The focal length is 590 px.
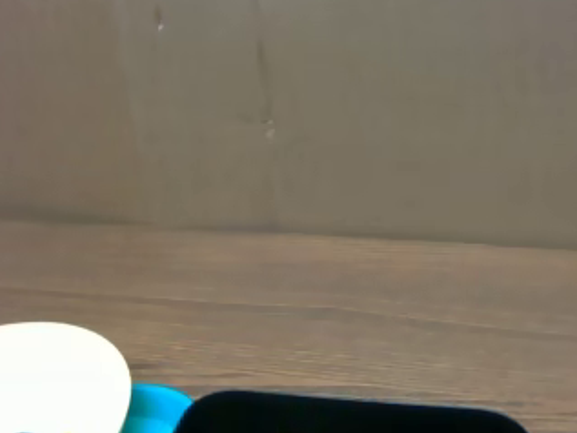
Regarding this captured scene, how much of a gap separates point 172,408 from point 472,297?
27.6 cm

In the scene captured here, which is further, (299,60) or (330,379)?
(299,60)

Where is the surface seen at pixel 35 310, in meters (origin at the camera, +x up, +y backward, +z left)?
(-0.083, -0.528, 0.220)

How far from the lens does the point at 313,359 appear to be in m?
0.435

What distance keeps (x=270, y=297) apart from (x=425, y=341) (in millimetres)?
146

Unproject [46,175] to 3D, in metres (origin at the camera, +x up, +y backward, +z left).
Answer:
(0.047, -0.717, 0.283)

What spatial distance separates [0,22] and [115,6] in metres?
0.138

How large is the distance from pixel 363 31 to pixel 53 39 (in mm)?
324

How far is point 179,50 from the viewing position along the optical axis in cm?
60.7

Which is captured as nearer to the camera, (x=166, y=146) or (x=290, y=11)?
(x=290, y=11)

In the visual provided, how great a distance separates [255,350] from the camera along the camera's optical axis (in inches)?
17.70

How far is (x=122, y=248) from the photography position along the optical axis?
0.647 meters

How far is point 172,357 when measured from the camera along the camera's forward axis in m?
0.448

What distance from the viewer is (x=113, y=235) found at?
26.82 inches

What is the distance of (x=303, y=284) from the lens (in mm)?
545

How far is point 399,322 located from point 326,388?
0.337 ft

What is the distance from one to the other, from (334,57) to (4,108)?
38.4 centimetres

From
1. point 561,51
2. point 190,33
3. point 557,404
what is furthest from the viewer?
point 190,33

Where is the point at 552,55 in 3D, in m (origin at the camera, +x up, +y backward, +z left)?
(0.144, -0.522, -0.237)

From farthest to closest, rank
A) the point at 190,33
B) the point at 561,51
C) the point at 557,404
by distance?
the point at 190,33 > the point at 561,51 > the point at 557,404

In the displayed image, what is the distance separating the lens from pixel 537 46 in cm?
52.1

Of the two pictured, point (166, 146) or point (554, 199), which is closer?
point (554, 199)

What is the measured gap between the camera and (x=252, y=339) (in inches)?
18.37
